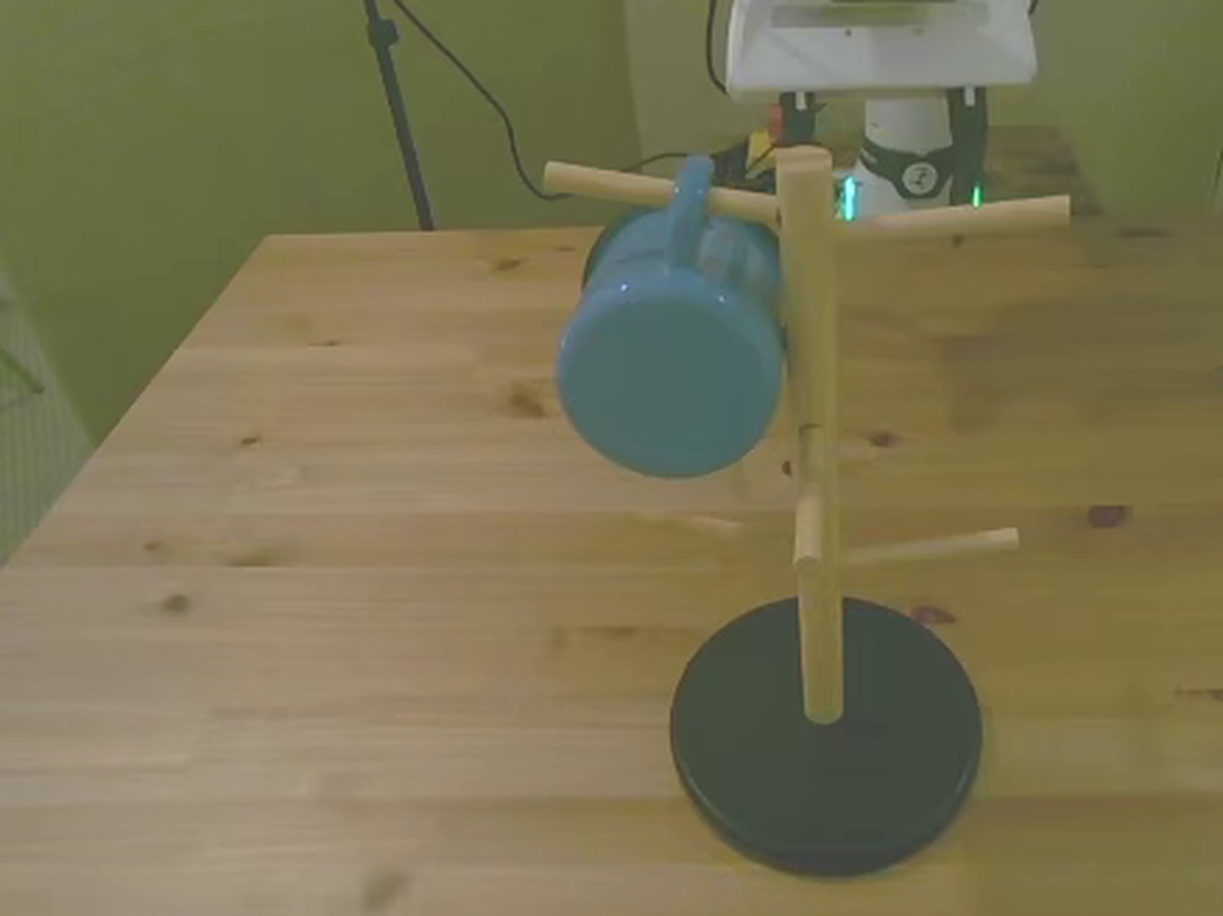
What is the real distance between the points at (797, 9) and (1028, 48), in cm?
14.9
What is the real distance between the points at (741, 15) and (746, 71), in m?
0.035
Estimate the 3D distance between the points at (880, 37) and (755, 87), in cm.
8.5
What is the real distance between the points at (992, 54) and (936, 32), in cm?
3.8
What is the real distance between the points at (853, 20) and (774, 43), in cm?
5.2
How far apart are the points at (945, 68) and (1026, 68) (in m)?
0.052
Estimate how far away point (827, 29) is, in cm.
68.9
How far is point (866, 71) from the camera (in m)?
0.688
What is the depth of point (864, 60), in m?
0.688
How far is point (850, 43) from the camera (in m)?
0.688
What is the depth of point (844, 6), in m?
0.694
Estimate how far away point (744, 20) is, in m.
0.681
